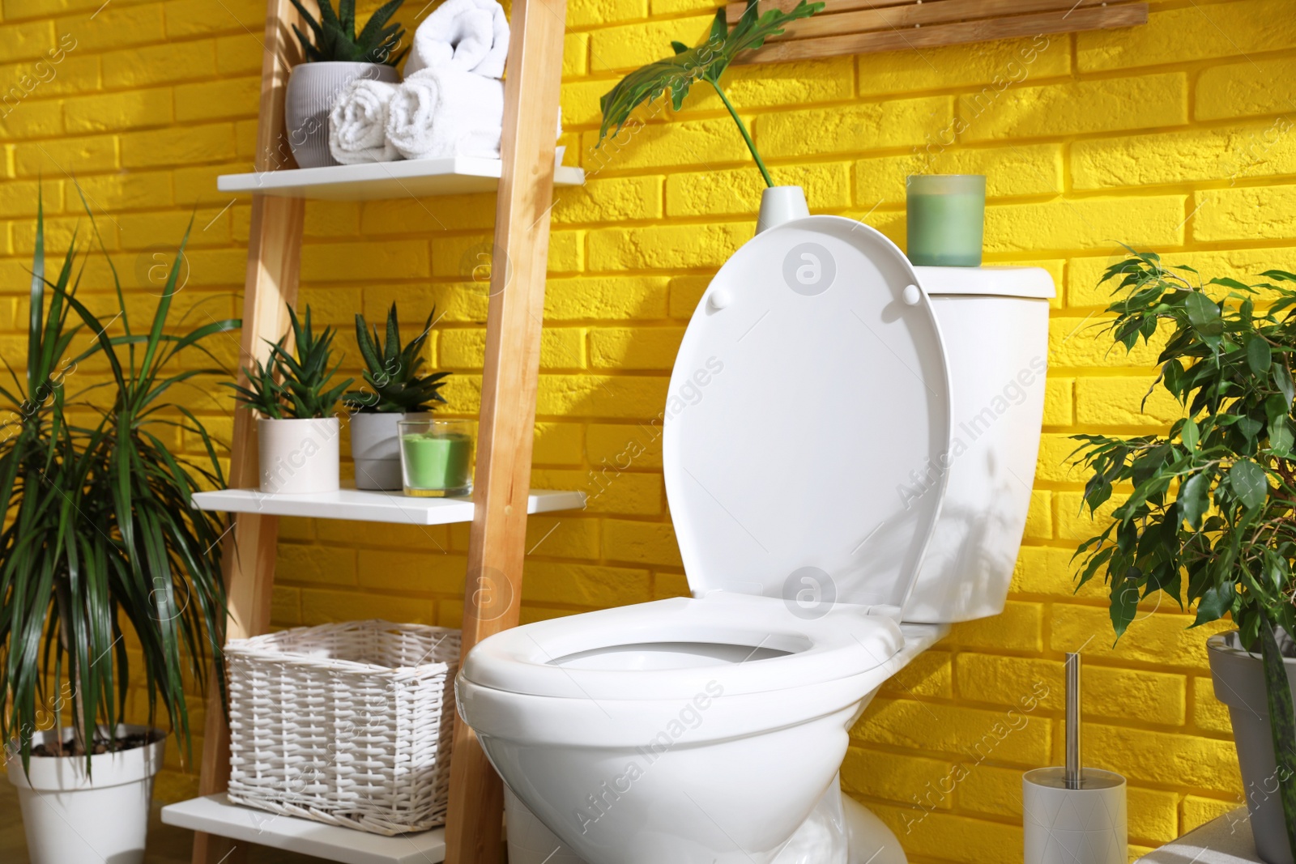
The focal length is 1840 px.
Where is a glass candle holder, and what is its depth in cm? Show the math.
Position in the image: (946, 219)
Edges: (944, 266), (948, 174)
Size in pixels = sqrt((948 - 944)^2 + (266 - 174)^2) = 92 px
Physical size ≈ 10.6 cm
Distance from the camera = focal length * physical size / size in pixels = 1840 * 10.6 / 92 = 212.0 cm
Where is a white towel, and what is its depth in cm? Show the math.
Position in the image: (446, 114)
Edges: (388, 119), (503, 109)
Size in pixels = sqrt((503 - 388)^2 + (119 - 109)^2) = 115 px
Physical size ≈ 14.2 cm
Distance from the camera = focal length * physical size / size in pixels = 1840 * 14.2 / 115 = 227.2 cm
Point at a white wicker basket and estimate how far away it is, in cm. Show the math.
Position in the image: (345, 725)
Edges: (231, 717), (451, 729)
Size in pixels = sqrt((451 - 231)^2 + (729 - 717)^2) = 220 px
Physical size ≈ 27.1 cm
Distance from the camera = focal length * physical size / size in pixels = 1840 * 27.1 / 220 = 226.7 cm
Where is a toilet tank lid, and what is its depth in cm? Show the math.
Position in the image: (988, 281)
Edges: (918, 278), (1053, 284)
Size in pixels = sqrt((1053 - 918)^2 + (284 - 278)^2) = 135 px
Physical size ≈ 15.2 cm
Distance from the camera = focal length * physical size / size in pixels = 1840 * 15.2 / 135 = 207.2 cm
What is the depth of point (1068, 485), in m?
2.209
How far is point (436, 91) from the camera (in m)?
2.237
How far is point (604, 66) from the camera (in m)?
2.478
